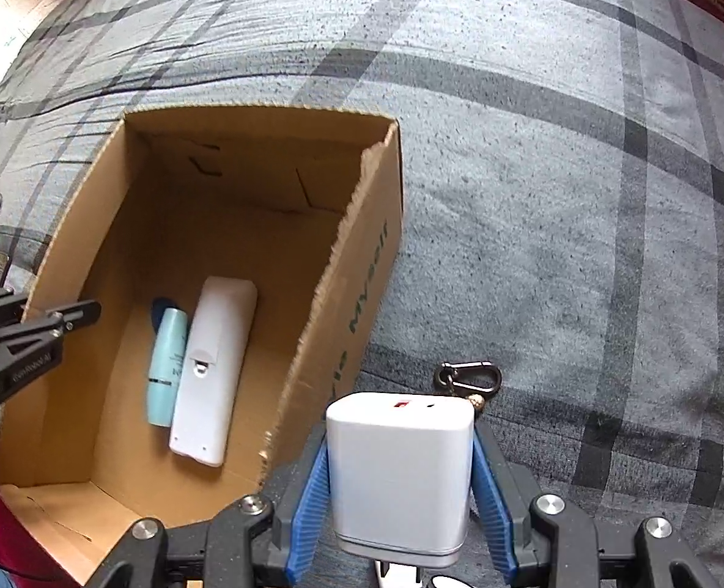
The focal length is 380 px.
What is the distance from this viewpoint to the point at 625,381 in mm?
216

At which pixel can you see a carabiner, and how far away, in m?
(469, 378), 0.239 m

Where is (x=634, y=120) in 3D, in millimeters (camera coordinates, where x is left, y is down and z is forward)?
(-276, -195, 289)

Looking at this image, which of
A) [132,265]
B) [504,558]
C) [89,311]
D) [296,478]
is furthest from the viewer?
[132,265]

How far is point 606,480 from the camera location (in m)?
0.195

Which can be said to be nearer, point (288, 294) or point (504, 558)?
point (504, 558)

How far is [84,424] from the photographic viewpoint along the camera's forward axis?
0.806 ft

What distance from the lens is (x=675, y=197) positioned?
25.6 cm

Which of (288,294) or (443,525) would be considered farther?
(288,294)

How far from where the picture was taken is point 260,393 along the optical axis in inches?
9.98

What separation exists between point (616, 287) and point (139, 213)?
38.5 centimetres

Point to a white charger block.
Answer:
(400,475)

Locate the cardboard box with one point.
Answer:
[348,273]

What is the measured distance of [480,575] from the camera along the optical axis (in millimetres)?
192

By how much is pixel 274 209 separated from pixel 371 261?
13.3 centimetres

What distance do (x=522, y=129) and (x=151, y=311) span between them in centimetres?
36.2

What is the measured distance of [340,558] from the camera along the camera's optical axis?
0.208 metres

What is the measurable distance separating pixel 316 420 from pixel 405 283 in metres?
0.126

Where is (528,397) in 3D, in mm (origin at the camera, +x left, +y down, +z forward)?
(-110, 68, 227)

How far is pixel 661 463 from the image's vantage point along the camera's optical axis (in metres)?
0.189
